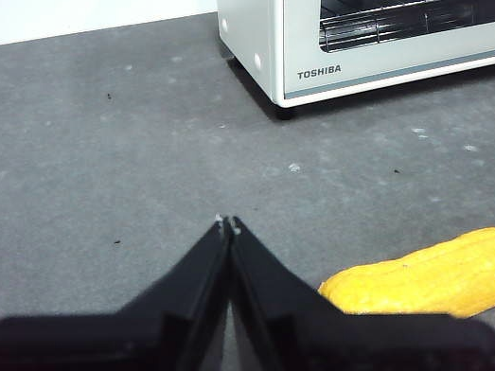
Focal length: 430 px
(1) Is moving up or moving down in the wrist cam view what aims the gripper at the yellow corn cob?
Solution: down
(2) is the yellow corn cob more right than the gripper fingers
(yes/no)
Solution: yes
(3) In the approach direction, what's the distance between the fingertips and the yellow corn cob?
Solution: 6.4 centimeters
